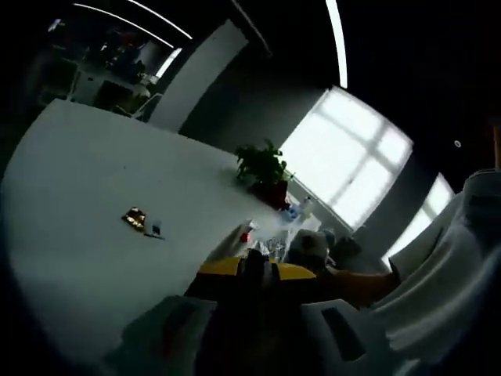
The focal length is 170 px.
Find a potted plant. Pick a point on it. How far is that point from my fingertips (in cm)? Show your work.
Where the fingertips would meet: pixel (250, 252), depth ≈ 12.4 cm
Potted plant: pixel (260, 164), depth ≈ 109.6 cm
Forward = object depth − fingertip depth = 109.6 − 12.4 = 97.2 cm
Right of the fingertips ≈ 4.4 cm
Down from the fingertips ≈ -20.6 cm
Distance = √(forward² + right² + down²) = √(97.2² + 4.4² + (-20.6)²) = 99.5 cm
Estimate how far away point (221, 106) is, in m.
2.830
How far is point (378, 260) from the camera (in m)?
1.829
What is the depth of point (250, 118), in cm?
276.4
